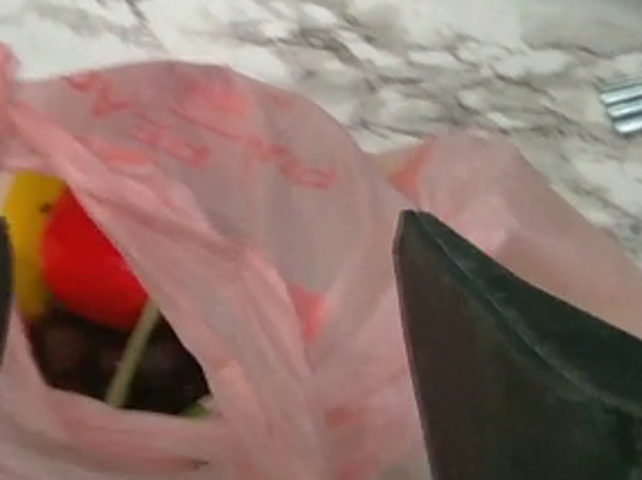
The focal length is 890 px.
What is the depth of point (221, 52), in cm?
48.7
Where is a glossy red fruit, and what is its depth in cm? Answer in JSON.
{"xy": [88, 280], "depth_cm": 36.3}
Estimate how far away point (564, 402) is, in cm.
7.5
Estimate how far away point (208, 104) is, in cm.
34.0
